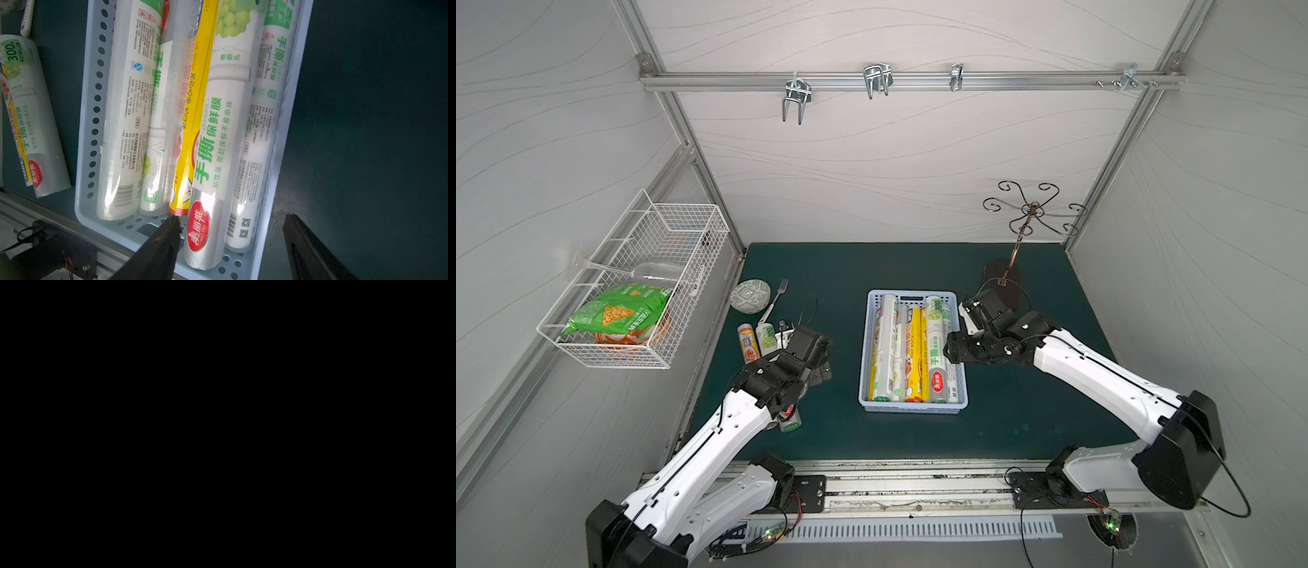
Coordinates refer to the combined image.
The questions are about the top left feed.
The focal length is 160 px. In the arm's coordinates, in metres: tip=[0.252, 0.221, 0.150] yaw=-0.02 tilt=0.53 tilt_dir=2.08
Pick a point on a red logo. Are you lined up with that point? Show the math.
Red logo: at (199, 226)
Going straight down, the gripper lands at: (253, 183)
Error right in the image ≈ -0.050 m
Error up in the image ≈ -0.035 m
Image right, in the arm's axes = (cos(yaw), sin(yaw)) = (cos(-0.02), sin(-0.02)) = (1.000, -0.020)
Image up, in the arm's axes = (-sin(yaw), cos(yaw)) = (0.020, 1.000)
Move = error right * image right + error up * image up = -0.050 * (1.000, -0.020) + (-0.035) * (0.020, 1.000) = (-0.051, -0.034) m
Goal = tip + move = (0.252, 0.221) + (-0.051, -0.034) = (0.201, 0.187) m
Distance to move = sqrt((-0.051)^2 + (-0.034)^2) = 0.061 m
Lined up (within 0.02 m)? 0.061 >= 0.02, so no
